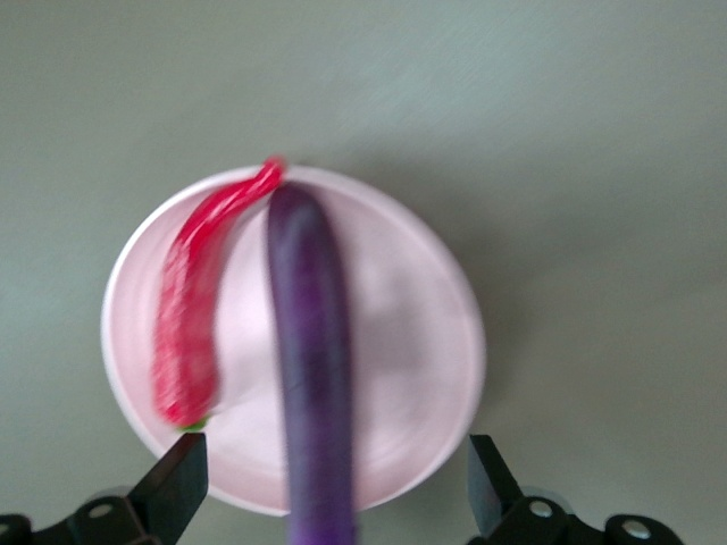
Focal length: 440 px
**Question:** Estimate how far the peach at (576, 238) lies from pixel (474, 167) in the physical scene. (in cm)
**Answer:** I don't see the peach anywhere in the frame.

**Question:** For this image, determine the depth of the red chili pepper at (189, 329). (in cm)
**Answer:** Maybe 23.1 cm.

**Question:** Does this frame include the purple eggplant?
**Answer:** yep

